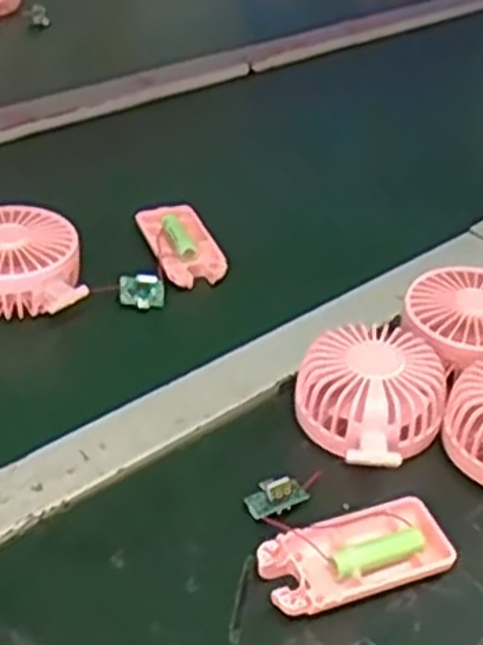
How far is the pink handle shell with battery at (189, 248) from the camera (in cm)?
66.3
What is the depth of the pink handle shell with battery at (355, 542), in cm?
45.4
